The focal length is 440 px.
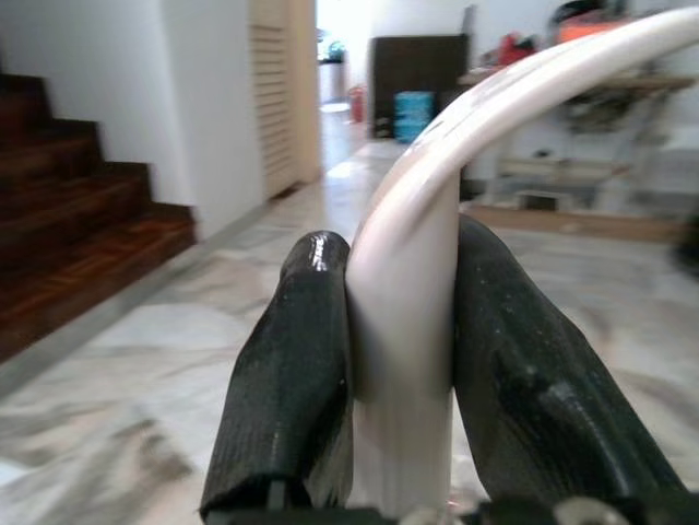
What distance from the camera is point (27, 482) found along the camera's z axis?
0.870 metres

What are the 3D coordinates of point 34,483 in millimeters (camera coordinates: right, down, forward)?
(-617, 448, 867)

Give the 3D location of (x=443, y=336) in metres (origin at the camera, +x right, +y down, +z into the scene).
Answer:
(0.016, 0.013, 0.074)

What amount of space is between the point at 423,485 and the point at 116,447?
1047 mm

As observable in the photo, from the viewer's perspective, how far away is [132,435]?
0.957 meters

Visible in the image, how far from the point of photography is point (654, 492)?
74 millimetres

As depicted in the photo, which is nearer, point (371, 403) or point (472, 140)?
point (472, 140)

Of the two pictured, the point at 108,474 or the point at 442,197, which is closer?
the point at 442,197

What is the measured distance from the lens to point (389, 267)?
0.068m

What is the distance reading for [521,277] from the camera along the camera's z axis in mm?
71

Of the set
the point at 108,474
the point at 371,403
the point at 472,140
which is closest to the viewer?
the point at 472,140

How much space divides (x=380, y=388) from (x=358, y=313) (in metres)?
0.016

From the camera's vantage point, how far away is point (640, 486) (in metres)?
0.073

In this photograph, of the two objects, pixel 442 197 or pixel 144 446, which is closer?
pixel 442 197

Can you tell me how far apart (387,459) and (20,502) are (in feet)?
3.513

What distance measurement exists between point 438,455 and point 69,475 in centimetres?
105.6

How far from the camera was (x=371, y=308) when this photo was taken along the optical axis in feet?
0.238

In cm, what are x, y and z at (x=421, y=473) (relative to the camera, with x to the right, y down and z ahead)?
(1.4, 4.3, 8.7)

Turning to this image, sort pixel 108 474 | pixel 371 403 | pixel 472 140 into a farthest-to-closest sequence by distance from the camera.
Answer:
pixel 108 474 → pixel 371 403 → pixel 472 140

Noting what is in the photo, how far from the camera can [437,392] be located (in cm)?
8.0

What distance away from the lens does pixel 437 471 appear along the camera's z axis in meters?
0.090

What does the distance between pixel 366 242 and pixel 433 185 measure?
1.4cm

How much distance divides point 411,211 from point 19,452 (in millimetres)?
1186
